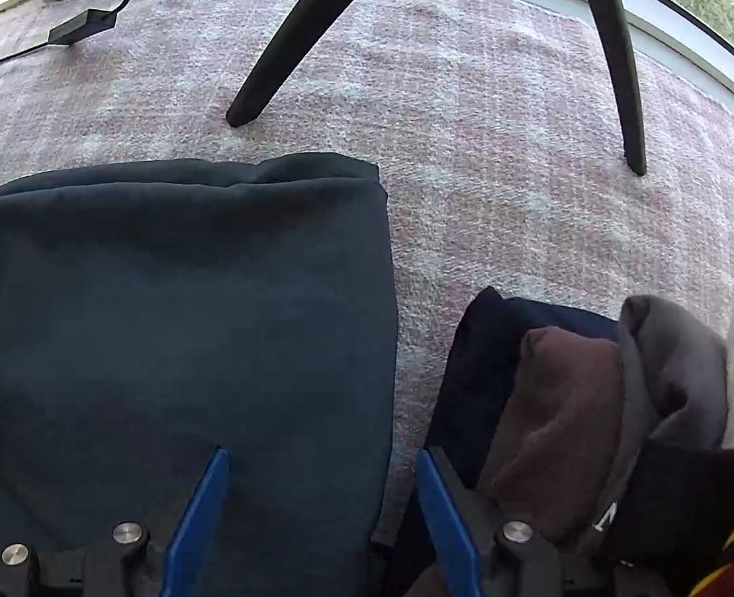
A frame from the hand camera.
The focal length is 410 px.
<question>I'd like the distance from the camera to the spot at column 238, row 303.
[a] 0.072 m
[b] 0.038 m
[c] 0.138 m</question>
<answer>[c]</answer>
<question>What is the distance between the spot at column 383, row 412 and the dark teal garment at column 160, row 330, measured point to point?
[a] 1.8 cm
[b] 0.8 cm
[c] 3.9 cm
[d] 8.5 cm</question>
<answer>[d]</answer>
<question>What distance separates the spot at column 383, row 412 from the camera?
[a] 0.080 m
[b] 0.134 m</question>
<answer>[b]</answer>
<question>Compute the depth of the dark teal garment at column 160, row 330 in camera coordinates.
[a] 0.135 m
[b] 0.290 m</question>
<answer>[a]</answer>
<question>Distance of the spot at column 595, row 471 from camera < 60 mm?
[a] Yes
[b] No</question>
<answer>[b]</answer>
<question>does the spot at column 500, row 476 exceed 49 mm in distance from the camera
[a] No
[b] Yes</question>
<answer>[b]</answer>
